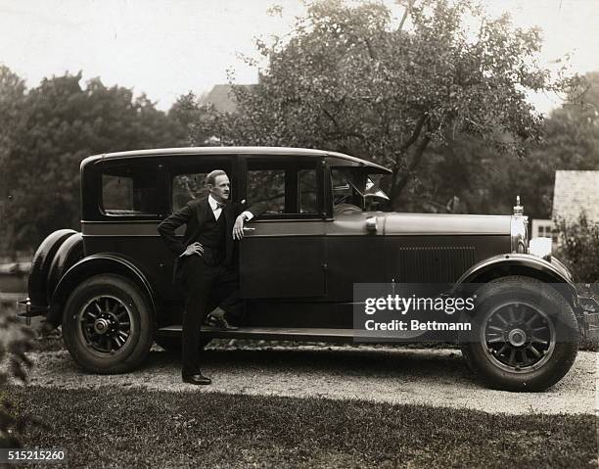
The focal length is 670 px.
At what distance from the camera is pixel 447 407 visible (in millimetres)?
4879

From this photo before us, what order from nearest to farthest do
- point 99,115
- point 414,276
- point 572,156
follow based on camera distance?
point 414,276 → point 99,115 → point 572,156

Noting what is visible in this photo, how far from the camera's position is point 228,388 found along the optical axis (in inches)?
223

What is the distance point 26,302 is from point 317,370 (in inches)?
120

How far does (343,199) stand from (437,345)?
8.72ft

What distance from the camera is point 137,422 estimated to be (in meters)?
4.57

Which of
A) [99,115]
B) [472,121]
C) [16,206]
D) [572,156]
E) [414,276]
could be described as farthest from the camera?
[572,156]

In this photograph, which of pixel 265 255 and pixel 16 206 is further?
pixel 16 206

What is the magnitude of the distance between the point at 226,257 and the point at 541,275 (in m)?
2.70

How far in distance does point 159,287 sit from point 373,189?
7.42 feet

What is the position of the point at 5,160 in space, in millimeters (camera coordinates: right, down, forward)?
(-10810, -2734, 24625)

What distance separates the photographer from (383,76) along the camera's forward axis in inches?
477

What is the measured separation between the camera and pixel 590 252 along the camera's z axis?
12.8m

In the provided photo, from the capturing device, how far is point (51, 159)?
28.0 m

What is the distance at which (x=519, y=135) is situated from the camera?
13234 mm

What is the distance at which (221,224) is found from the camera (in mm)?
5879

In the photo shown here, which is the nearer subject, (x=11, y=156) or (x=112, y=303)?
(x=112, y=303)

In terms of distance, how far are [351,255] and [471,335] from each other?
1231mm

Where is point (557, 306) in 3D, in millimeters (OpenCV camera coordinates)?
(2095, 588, 5441)

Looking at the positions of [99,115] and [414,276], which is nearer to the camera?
[414,276]

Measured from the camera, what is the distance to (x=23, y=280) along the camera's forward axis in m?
2.47

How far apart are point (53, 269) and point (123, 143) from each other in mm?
26636

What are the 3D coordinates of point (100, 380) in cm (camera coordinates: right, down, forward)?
(-178, 130, 599)
